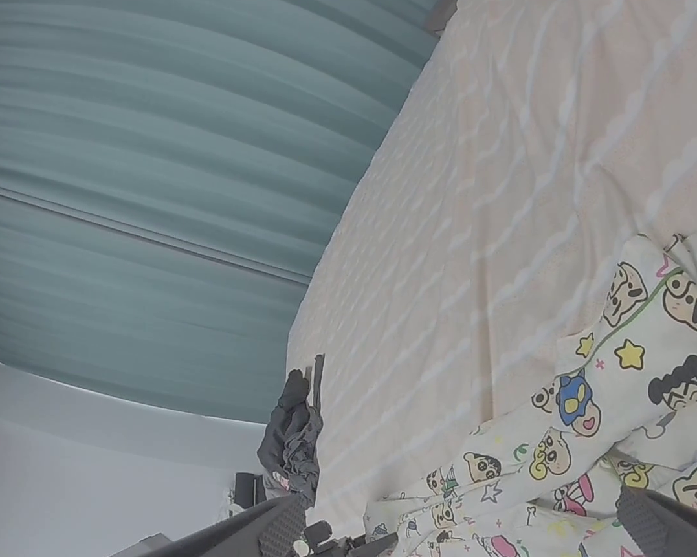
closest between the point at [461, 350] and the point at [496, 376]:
The point at [496, 376].
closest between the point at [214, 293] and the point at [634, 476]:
The point at [634, 476].
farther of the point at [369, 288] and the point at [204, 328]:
The point at [204, 328].
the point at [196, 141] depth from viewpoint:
152.3 cm.
